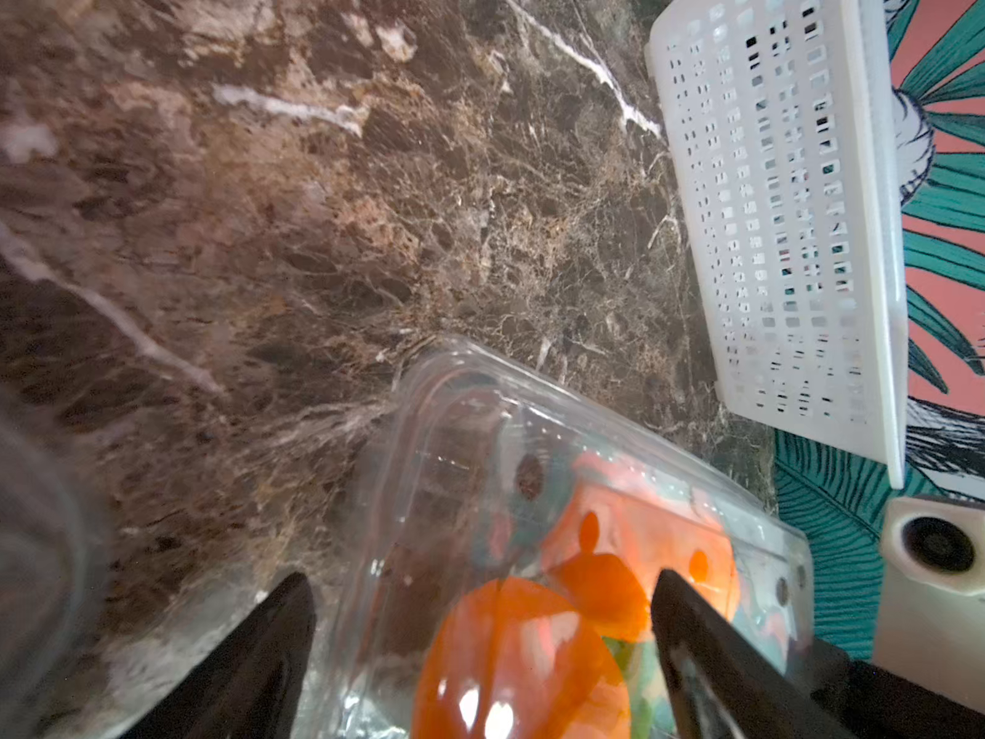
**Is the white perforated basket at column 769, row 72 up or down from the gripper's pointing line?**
up

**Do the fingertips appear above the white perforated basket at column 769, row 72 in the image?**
no

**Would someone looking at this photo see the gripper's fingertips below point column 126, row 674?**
no

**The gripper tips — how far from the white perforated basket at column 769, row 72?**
0.279 m

